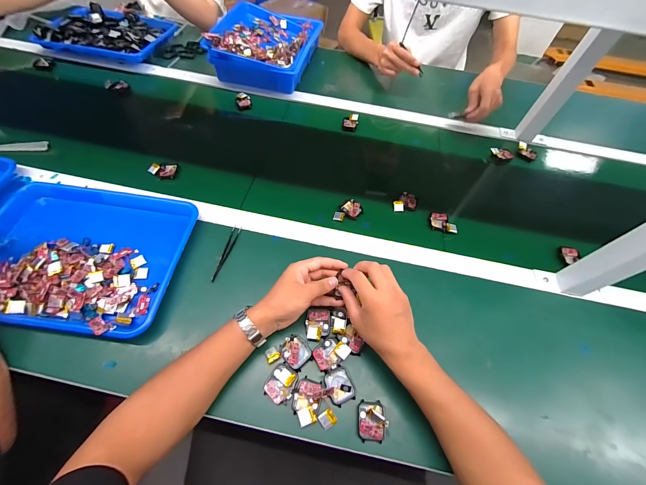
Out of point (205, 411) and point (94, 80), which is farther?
point (94, 80)

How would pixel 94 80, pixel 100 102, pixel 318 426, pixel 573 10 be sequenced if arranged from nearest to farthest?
1. pixel 573 10
2. pixel 318 426
3. pixel 94 80
4. pixel 100 102

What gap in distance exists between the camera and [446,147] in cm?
71.7

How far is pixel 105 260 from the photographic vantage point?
1.507 feet

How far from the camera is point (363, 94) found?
2.769ft

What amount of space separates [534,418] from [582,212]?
2.380ft

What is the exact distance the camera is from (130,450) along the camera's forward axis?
0.299 metres

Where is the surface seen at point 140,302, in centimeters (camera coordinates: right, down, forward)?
(-28.5, 9.4, 43.6)

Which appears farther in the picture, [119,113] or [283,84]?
[119,113]

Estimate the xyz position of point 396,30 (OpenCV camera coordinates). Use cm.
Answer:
(23.7, -68.2, 89.6)

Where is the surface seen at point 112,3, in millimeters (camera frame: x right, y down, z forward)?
(-713, -810, 946)

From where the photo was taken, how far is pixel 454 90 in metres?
0.902

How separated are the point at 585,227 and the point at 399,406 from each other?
857 mm

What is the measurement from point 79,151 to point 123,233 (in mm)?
277

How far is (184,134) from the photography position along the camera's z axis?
1.125 meters

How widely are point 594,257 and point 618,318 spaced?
0.343 ft

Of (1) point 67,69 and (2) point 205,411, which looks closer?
(2) point 205,411

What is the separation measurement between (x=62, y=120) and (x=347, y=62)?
0.986 meters

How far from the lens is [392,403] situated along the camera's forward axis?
396 mm

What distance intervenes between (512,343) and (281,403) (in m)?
0.360

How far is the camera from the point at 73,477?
28.1 centimetres

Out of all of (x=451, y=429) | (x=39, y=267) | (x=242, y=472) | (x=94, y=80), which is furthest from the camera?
(x=94, y=80)

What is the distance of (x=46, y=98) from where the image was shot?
0.925 m
